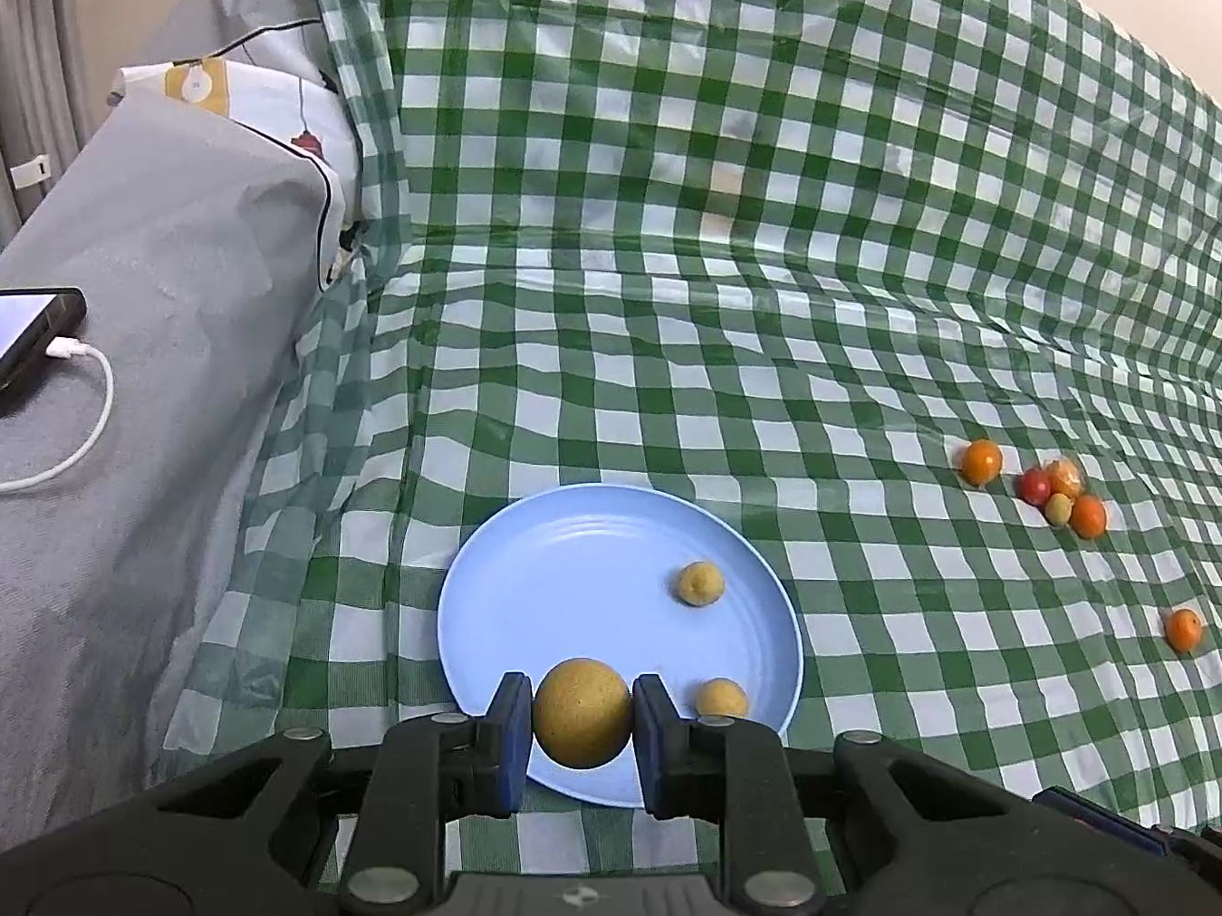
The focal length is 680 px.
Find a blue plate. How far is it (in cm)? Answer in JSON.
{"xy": [571, 569], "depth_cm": 38.9}
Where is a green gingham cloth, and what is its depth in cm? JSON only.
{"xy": [737, 217], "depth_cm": 62.1}
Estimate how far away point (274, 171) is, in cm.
39.0
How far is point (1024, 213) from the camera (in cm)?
59.2
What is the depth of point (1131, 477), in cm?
52.3
